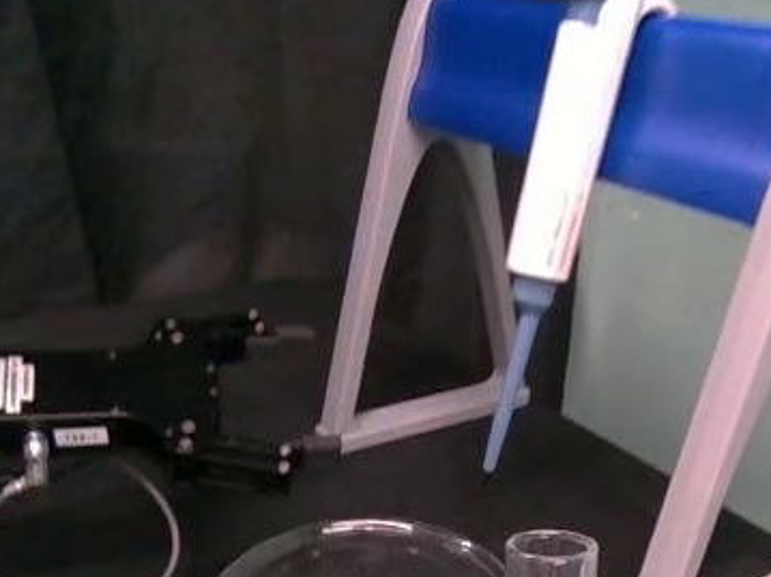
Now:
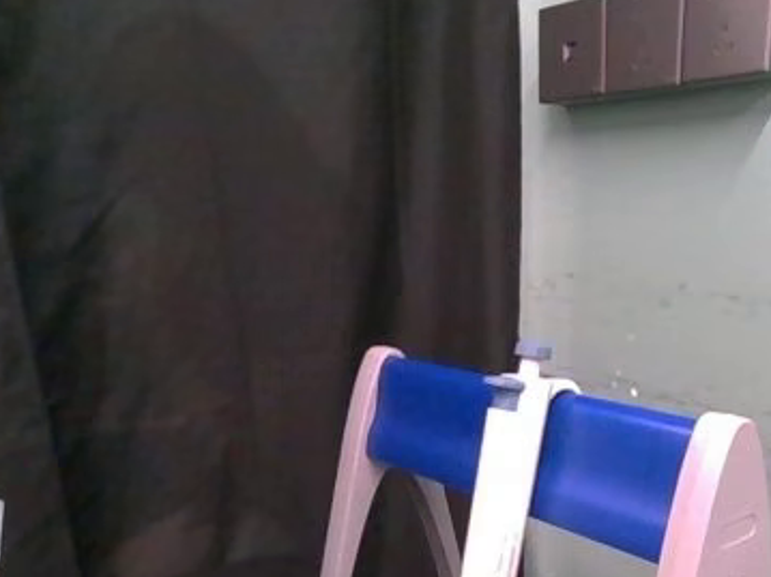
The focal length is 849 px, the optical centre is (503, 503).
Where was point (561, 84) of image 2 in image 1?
out of view
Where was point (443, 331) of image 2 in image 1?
hidden
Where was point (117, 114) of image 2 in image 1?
out of view
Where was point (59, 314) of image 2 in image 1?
out of view
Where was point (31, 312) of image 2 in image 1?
out of view
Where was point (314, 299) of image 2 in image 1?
out of view
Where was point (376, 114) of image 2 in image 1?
out of view
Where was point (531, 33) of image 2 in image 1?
out of view
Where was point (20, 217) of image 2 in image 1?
out of view
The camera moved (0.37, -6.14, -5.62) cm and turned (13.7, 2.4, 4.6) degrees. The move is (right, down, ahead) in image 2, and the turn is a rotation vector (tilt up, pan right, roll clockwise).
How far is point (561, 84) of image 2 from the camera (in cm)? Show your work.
In image 1: out of view, so can't triangulate
Estimated depth ≈ 84.3 cm
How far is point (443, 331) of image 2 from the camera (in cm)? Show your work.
In image 1: hidden, so can't triangulate
Estimated depth ≈ 93.8 cm
